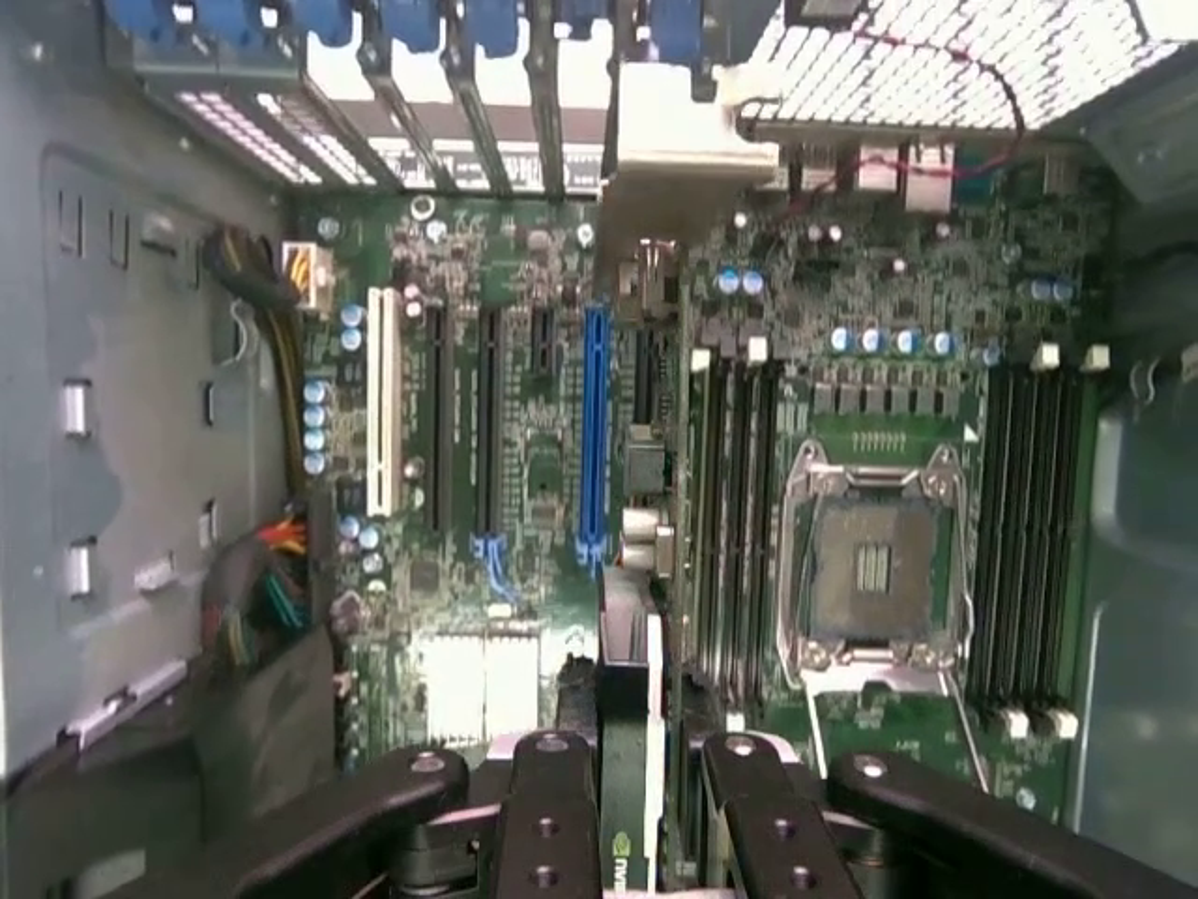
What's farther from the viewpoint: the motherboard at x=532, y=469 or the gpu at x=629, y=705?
motherboard
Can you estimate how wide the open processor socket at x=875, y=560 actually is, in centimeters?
7.8
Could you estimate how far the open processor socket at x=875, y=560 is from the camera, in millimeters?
302
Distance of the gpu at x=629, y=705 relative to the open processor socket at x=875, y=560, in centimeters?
20.7
